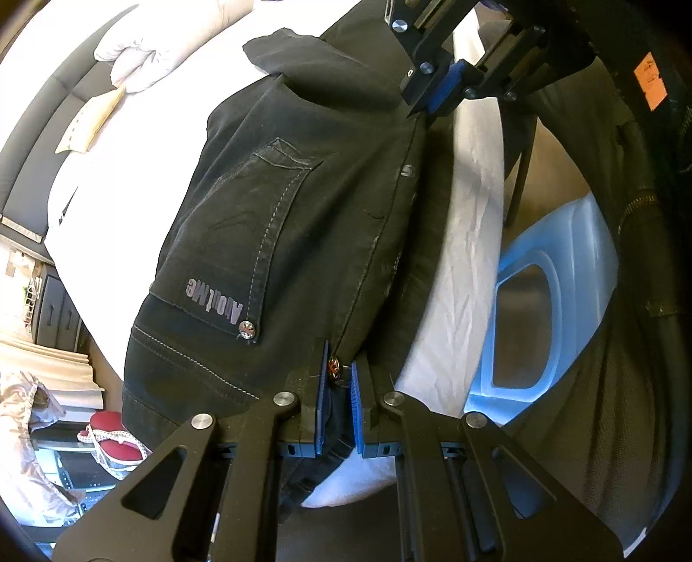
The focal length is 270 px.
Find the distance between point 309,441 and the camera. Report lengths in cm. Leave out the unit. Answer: 6.5
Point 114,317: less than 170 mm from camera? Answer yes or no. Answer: no
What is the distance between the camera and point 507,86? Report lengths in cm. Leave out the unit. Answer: 7.3
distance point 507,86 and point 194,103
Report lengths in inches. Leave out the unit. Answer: 21.1
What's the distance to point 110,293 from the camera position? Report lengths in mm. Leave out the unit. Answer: 287
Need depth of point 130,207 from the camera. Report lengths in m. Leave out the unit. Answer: 0.337
